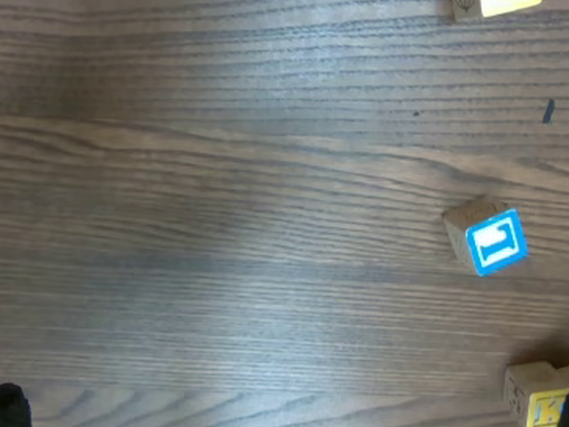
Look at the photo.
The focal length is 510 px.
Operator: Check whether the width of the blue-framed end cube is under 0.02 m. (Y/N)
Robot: N
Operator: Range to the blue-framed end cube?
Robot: 0.275 m
